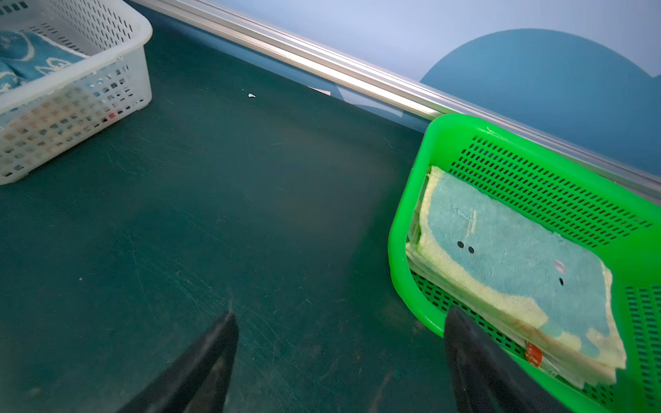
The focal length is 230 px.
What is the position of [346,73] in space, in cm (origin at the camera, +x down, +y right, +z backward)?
(-16.6, 2.2, -34.9)

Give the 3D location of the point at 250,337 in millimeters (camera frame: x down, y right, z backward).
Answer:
(144, -86, -244)

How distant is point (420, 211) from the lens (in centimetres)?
29.8

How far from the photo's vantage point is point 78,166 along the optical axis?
0.972ft

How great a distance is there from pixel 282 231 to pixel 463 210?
0.804 ft

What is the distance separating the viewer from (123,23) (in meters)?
0.302

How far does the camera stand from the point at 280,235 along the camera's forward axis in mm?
298

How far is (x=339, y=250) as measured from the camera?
0.990ft

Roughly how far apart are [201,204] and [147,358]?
0.155 m

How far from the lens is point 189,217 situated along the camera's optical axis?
0.290 m

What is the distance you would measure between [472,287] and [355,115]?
0.992 feet

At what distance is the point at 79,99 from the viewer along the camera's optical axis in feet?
0.846

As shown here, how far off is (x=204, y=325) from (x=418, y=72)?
42.1 cm

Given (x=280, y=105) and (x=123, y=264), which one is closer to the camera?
(x=123, y=264)

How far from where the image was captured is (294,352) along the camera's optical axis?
0.244m

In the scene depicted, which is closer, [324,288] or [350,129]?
[324,288]

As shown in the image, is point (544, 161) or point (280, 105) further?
point (280, 105)

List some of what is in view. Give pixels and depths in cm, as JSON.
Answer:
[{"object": "green plastic basket", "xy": [536, 171], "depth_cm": 31.5}, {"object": "folded yellow-and-teal towel", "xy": [518, 257], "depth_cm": 29.5}]
